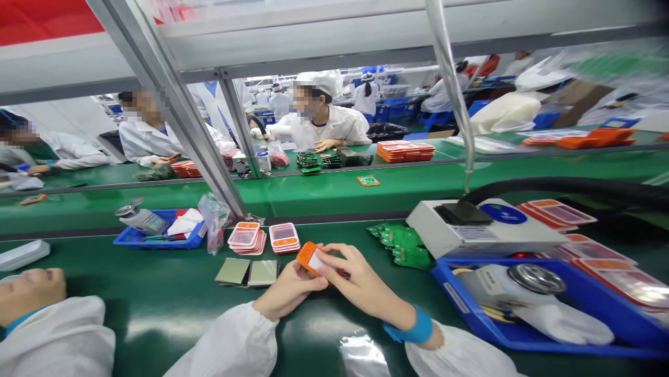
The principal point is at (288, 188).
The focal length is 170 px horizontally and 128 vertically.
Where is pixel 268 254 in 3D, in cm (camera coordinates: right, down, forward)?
(-4.9, 21.6, 41.4)

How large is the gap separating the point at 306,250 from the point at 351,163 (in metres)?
0.617

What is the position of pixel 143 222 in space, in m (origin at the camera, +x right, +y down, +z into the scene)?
(-0.382, 0.118, 0.443)

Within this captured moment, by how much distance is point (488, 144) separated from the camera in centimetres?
84.6

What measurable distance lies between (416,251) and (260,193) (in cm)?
66.4

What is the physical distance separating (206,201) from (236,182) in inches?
18.82

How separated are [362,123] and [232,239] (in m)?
0.981

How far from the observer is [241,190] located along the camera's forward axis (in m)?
0.859

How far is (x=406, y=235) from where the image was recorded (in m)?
0.389

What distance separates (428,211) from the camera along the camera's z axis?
355mm

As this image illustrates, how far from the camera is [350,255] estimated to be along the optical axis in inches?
11.03

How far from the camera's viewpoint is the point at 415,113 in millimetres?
4063

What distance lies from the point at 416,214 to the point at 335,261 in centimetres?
27.2

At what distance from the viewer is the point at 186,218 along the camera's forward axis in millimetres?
456

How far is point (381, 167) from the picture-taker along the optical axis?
0.790 m

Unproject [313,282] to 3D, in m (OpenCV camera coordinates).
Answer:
(0.039, 0.185, 0.249)

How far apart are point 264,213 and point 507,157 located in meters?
1.167

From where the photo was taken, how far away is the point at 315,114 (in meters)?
0.827
